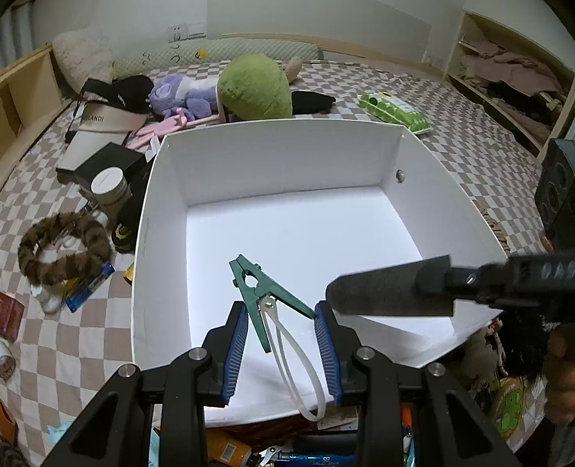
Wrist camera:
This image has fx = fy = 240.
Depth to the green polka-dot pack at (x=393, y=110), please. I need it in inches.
It's about 19.4 inches away.
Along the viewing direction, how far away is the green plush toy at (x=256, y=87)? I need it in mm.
It's about 331 millimetres away.
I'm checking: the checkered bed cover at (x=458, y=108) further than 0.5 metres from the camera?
Yes
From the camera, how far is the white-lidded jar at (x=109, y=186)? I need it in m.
About 0.237 metres.
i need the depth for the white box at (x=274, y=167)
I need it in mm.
Roughly 295 millimetres from the viewpoint.
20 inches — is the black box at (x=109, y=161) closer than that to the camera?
Yes
